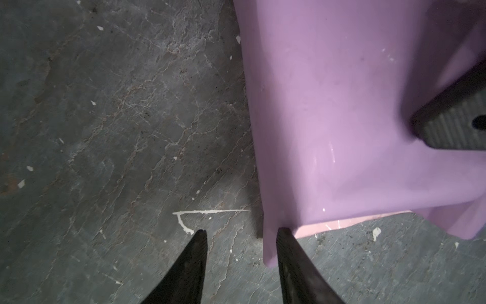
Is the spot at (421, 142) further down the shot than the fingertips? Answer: no
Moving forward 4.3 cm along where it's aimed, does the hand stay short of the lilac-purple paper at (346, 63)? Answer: no
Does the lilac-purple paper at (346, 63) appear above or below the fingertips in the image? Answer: above
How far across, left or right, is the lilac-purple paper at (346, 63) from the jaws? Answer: 2 in to the right
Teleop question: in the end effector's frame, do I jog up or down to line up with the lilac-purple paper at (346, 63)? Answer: up
